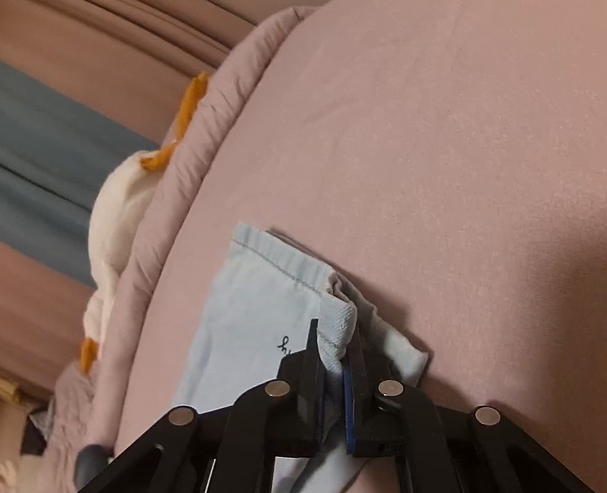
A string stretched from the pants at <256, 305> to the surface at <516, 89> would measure 17.4 cm.
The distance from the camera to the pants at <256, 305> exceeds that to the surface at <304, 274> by 3.1 cm.
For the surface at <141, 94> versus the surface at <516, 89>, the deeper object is the surface at <141, 94>.
